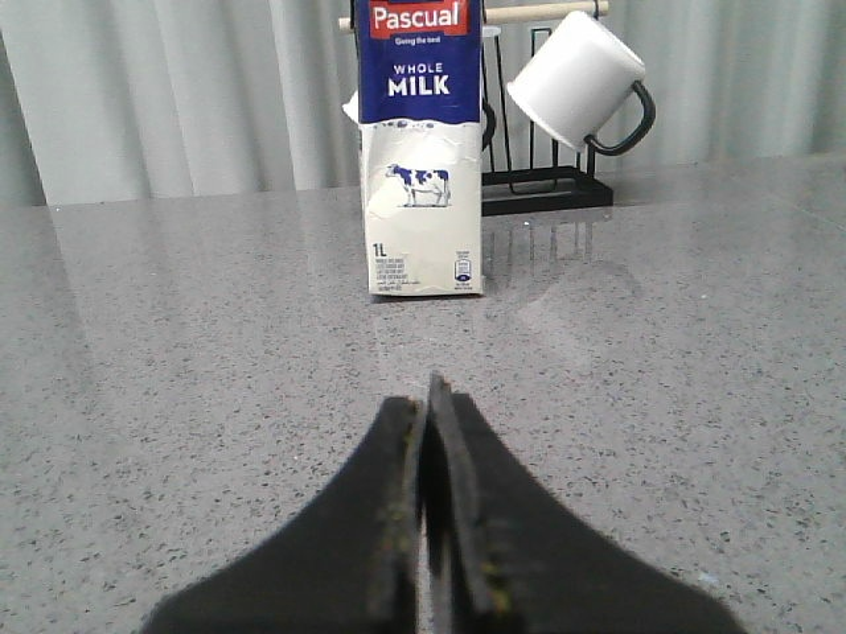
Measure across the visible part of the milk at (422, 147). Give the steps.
Actual size ~ 7.1 cm
Edges: (362, 148), (481, 147)
Size in pixels = sqrt((481 - 362)**2 + (148 - 147)**2) = 119 px
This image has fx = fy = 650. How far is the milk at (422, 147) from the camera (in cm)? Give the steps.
Distance = focal length * actual size / size in pixels = 650 * 7.1 / 119 = 38.8 cm
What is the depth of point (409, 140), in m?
0.384
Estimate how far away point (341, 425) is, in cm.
29.2
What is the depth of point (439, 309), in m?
0.407
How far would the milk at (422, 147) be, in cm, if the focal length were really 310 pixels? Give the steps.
Distance = focal length * actual size / size in pixels = 310 * 7.1 / 119 = 18.5 cm
